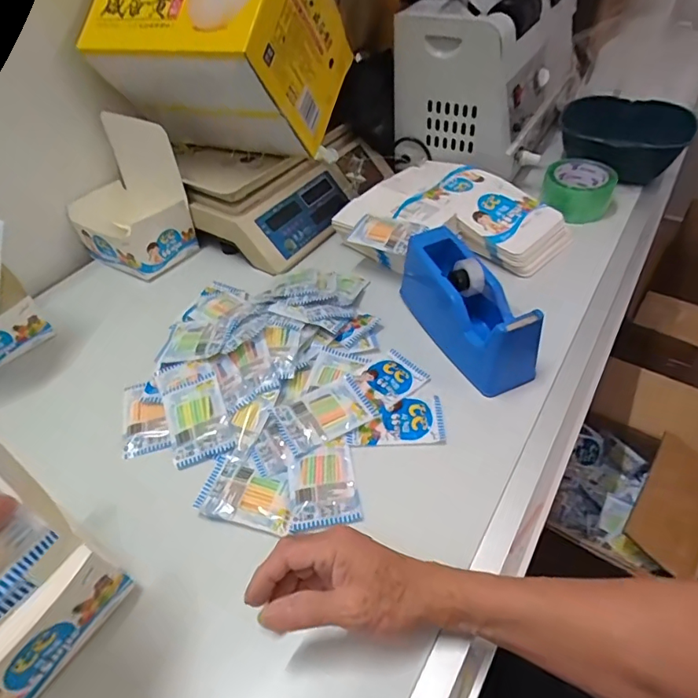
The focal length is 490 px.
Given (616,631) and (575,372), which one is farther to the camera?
(575,372)

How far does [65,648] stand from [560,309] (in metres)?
0.70

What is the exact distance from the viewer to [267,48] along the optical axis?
0.58 meters

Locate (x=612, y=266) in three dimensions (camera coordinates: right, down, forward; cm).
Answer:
(39.6, -12.4, 74.1)

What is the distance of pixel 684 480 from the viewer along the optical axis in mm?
864

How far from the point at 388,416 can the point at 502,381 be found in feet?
0.46

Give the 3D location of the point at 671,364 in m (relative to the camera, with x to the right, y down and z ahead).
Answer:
(0.787, 0.037, 1.205)

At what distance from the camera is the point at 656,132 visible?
3.099 feet

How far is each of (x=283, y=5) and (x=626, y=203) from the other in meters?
0.61

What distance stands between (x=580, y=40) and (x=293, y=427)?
118.8 cm

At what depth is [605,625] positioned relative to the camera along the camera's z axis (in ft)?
1.06

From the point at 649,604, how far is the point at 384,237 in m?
0.50

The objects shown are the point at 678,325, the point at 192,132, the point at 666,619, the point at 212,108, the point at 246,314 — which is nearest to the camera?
the point at 666,619

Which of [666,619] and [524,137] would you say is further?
[524,137]

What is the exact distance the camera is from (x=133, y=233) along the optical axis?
0.71 metres

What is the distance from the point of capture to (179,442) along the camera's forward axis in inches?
20.64

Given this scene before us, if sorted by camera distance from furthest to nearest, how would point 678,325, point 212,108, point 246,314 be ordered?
point 678,325 → point 212,108 → point 246,314

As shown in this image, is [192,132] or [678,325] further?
[678,325]

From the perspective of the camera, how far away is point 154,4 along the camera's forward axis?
61.2cm

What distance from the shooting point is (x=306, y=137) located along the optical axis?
2.329 ft

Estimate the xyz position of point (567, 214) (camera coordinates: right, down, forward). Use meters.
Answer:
(0.346, -0.213, 0.784)

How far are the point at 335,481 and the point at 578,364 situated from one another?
1.427ft

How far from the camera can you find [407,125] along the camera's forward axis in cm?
85.7
